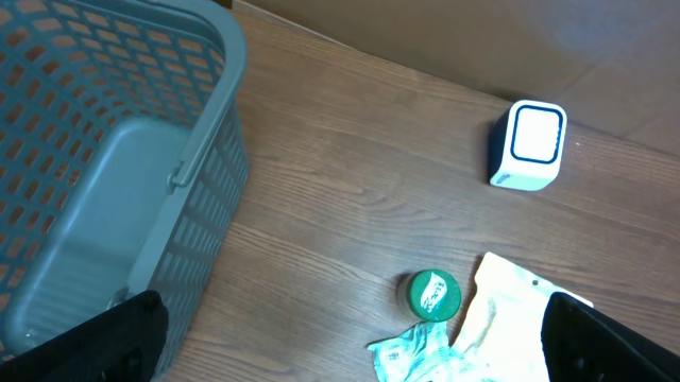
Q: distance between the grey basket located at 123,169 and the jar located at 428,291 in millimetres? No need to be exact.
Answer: 485 mm
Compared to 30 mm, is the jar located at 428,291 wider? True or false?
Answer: true
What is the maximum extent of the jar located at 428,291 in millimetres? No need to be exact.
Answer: 87 mm
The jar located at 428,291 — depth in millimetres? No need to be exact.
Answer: 435 mm
